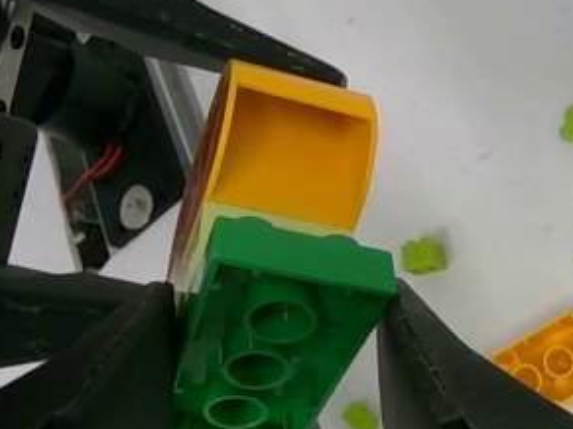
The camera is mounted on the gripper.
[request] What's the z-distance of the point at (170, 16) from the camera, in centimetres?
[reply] 16.3 centimetres
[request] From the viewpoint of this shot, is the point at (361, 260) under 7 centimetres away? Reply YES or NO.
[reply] NO
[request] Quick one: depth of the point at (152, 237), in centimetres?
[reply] 50.9 centimetres
